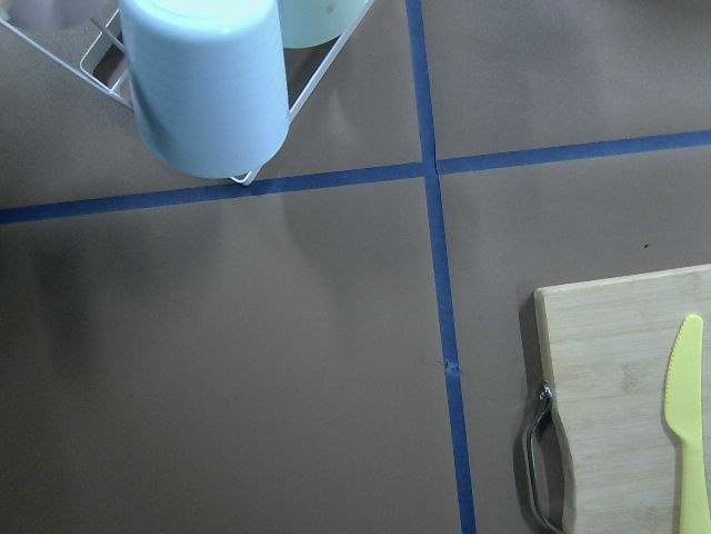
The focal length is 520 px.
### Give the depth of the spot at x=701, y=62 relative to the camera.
34.3 cm

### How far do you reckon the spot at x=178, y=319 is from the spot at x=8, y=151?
16.2 cm

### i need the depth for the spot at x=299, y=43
25.8 cm

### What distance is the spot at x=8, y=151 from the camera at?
34.9 cm

